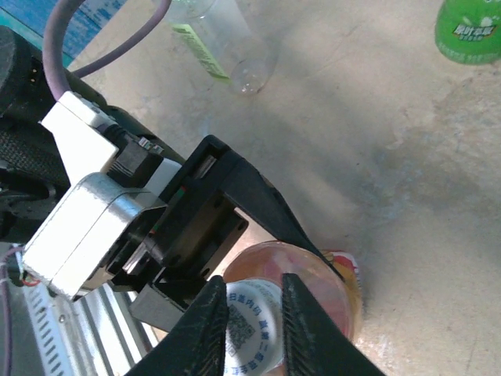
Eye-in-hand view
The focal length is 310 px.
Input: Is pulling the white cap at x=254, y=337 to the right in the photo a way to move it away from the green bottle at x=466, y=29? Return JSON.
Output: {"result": "no"}
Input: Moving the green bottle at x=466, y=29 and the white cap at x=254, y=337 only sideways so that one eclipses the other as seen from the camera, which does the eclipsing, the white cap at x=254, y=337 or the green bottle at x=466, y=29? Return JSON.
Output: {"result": "the white cap"}
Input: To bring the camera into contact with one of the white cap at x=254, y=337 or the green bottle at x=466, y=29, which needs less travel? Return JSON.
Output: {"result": "the white cap"}
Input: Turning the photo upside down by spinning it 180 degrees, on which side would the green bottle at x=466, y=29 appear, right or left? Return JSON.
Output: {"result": "left"}
